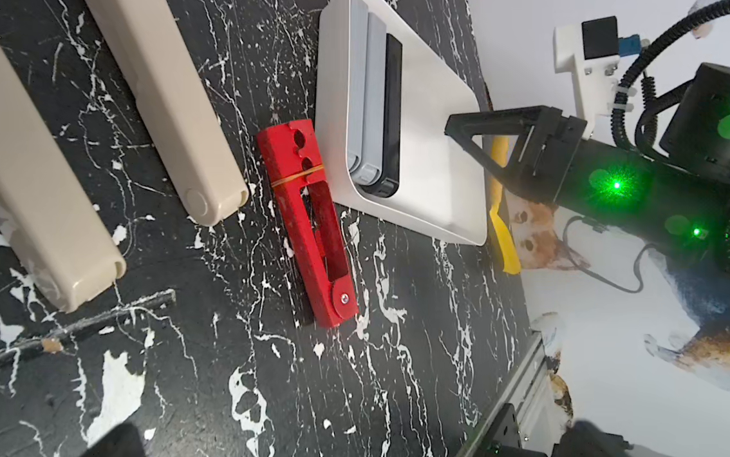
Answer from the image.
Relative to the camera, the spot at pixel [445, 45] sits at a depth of 58.7cm.
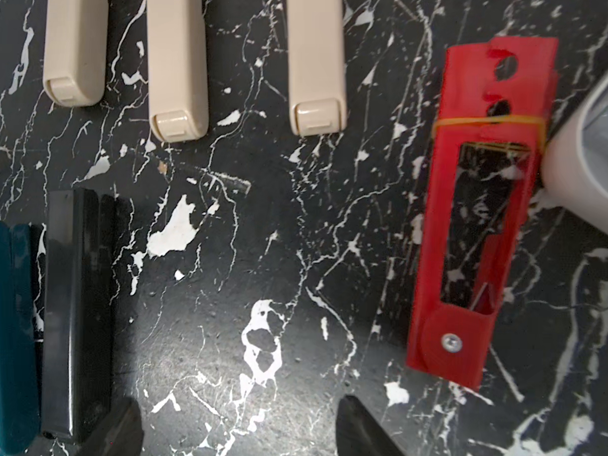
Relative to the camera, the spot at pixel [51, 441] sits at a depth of 20.1cm.
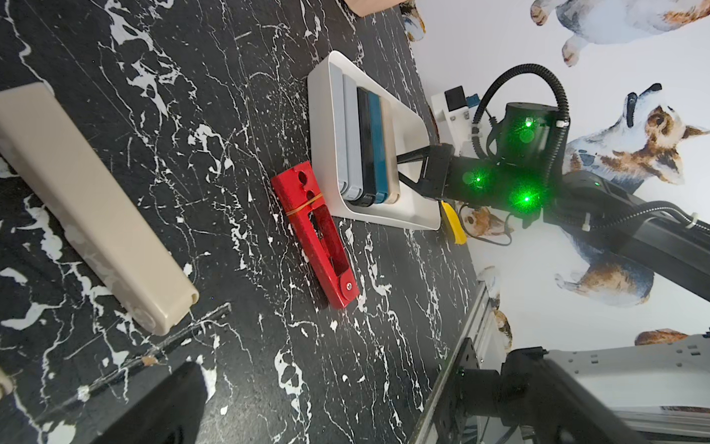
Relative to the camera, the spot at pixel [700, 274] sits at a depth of 32.6cm.
